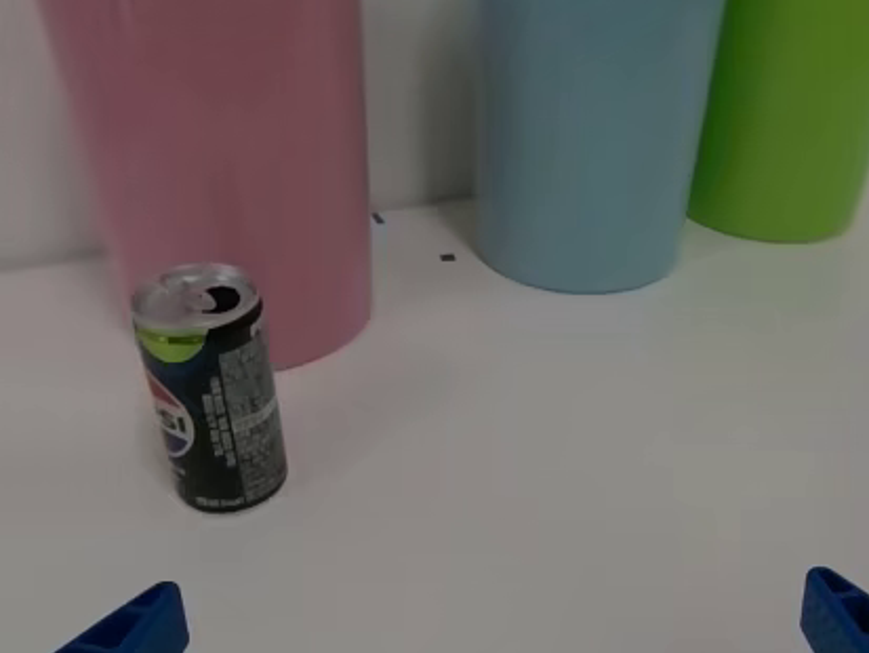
small dark grey aluminum can in frame: true
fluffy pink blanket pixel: no fluffy pink blanket in view
pixel of the bright green bin: (815, 62)
pink bin position in the image: (198, 119)
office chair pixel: no office chair visible
pixel of the light blue bin: (596, 85)
